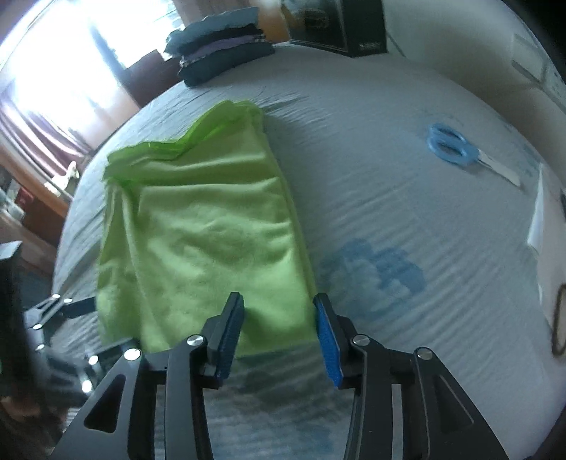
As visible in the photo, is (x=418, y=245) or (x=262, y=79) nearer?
(x=418, y=245)

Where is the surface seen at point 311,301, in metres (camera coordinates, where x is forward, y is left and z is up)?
(0.113, -0.017, -0.033)

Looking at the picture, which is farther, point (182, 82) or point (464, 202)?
point (182, 82)

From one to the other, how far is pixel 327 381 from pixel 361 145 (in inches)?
7.15

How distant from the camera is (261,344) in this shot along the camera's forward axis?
0.362 ft

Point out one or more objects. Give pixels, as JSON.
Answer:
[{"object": "dark box", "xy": [339, 25]}]

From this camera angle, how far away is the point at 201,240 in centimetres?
14.8

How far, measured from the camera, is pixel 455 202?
0.419 feet

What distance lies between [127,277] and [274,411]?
0.16 meters

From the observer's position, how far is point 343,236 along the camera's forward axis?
14.0cm

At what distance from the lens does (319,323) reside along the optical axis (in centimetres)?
10.2

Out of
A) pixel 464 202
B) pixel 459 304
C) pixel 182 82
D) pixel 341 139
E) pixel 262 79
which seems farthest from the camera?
pixel 182 82

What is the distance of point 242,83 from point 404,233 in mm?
340

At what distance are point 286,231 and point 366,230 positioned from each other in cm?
5.4

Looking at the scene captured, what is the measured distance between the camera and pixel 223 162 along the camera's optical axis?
0.17 meters

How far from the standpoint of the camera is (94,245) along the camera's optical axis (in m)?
0.21

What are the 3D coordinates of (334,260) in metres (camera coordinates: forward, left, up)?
(0.134, -0.034, -0.013)

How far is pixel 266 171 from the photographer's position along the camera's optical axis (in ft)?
0.55
